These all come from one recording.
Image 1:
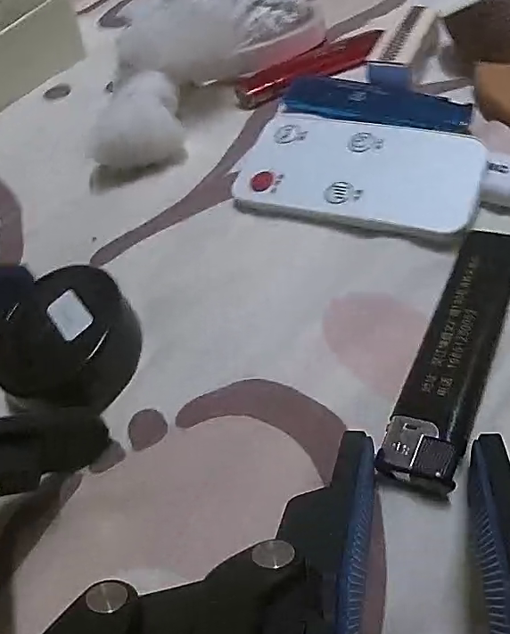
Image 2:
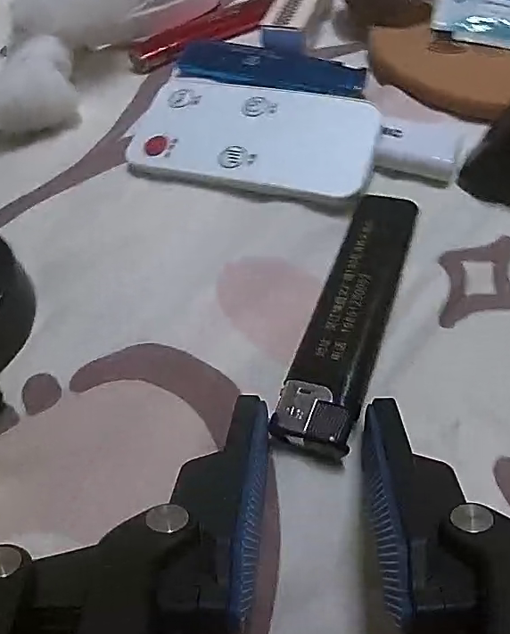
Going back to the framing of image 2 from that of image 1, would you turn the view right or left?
right
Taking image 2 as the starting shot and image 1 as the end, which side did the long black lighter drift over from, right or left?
left
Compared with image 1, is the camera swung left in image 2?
no
